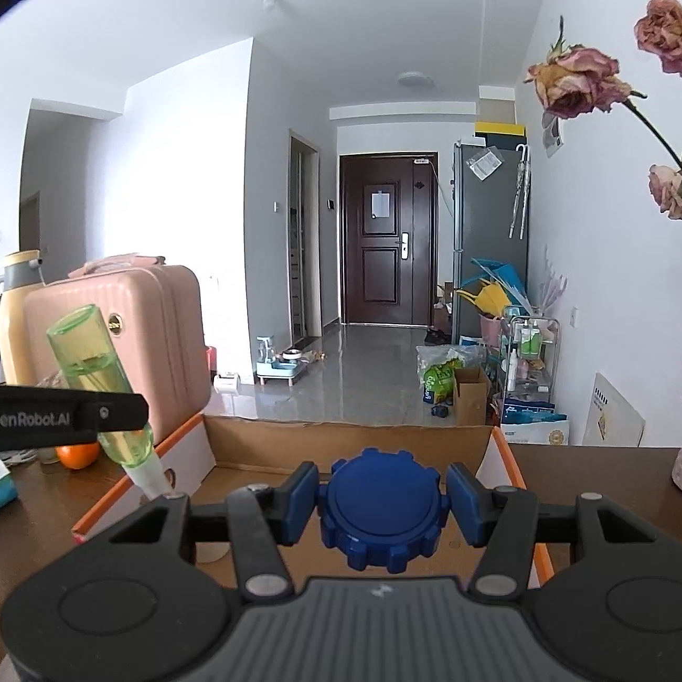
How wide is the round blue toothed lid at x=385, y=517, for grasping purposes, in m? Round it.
0.04 m
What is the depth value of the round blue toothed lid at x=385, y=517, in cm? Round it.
11 cm
